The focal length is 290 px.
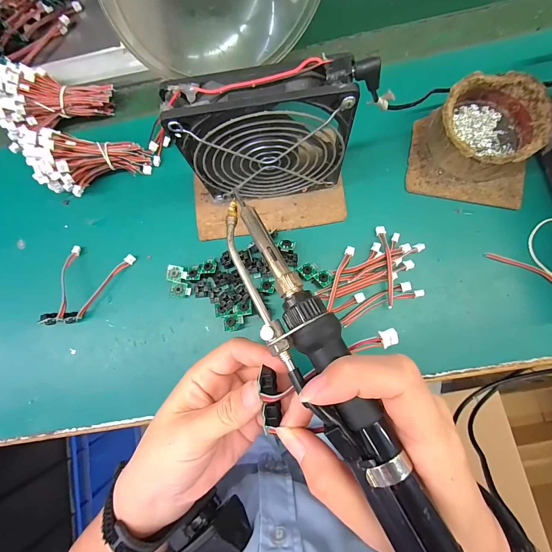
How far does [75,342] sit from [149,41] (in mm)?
277

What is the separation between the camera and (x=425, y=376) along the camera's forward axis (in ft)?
0.838

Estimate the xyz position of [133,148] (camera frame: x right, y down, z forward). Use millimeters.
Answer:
(-142, -127, 291)

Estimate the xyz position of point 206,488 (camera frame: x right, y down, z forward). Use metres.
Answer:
(-0.045, 0.138, 0.191)

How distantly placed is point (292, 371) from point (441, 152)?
24.9cm

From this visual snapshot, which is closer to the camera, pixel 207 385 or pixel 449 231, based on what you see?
pixel 207 385

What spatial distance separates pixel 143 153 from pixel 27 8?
0.776 ft

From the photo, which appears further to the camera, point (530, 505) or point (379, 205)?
point (530, 505)

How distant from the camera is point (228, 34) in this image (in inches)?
11.24

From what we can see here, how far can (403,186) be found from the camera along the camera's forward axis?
11.01 inches

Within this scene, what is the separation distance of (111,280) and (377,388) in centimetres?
27.1

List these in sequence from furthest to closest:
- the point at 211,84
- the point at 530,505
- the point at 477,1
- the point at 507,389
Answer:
the point at 507,389
the point at 530,505
the point at 477,1
the point at 211,84

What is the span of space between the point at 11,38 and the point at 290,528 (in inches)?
22.38

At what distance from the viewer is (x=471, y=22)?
0.992 ft

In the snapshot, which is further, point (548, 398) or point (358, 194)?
point (548, 398)

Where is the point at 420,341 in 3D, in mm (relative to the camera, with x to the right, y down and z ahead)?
(128, 58, 259)

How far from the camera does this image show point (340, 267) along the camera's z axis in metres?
0.268

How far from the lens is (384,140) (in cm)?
29.0

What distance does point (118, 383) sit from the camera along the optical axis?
0.277 m

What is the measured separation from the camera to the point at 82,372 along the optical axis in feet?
0.919

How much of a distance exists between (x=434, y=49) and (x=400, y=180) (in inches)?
5.75

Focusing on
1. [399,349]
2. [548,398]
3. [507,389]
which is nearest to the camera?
[399,349]

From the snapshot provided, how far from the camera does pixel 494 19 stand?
0.988 feet
